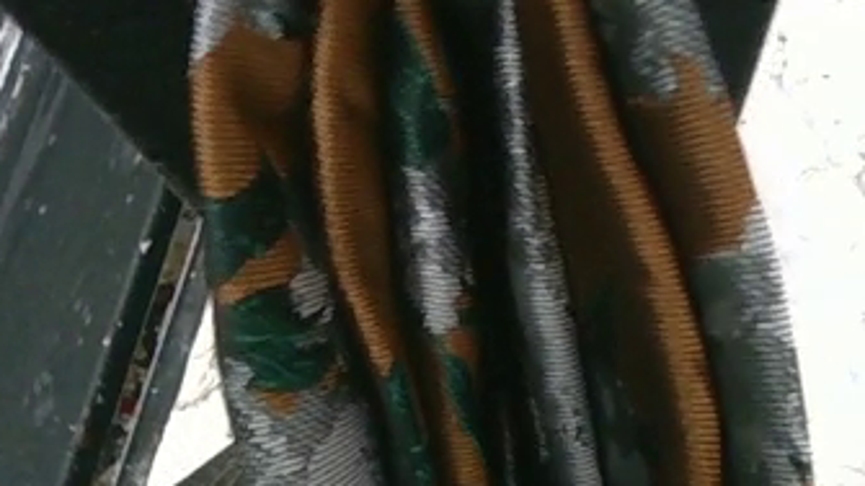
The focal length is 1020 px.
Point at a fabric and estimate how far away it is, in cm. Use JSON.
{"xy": [507, 365], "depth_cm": 8.2}
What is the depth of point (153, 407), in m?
0.241
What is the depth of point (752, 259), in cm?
6.6
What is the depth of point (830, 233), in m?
0.195
